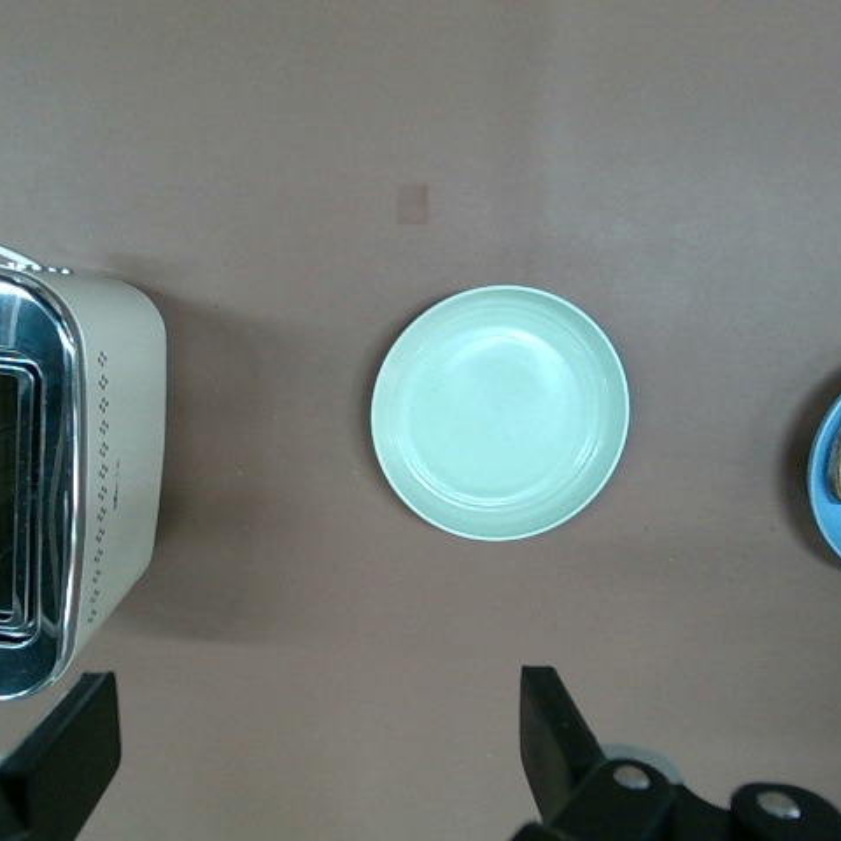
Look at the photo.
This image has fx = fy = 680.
Find the left/right offset of the toaster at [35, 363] relative to the tips of the gripper. No need to be exact. Spell it out.
sixteen centimetres to the left

Operator here: in the gripper camera, should I jog up or down to aim at the toaster?
up

Is the mint-green plate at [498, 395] left or right of the robot hand?
right

